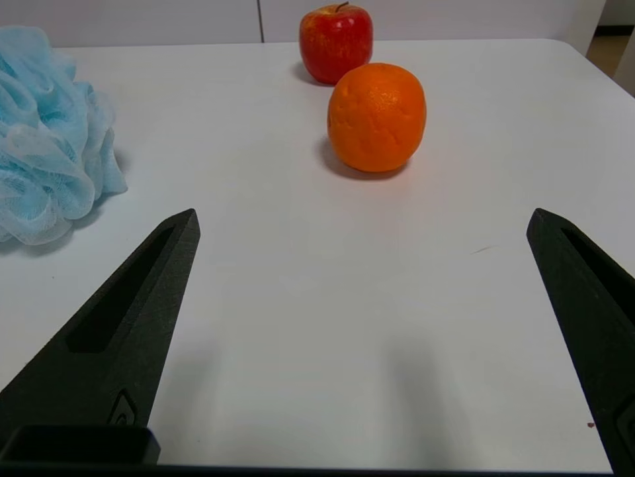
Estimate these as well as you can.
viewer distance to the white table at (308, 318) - 23 centimeters
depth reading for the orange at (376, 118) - 29 centimeters
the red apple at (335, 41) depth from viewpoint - 43 centimeters
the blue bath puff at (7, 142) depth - 24 centimeters
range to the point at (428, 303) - 24 centimeters
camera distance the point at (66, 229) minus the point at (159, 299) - 19 centimeters
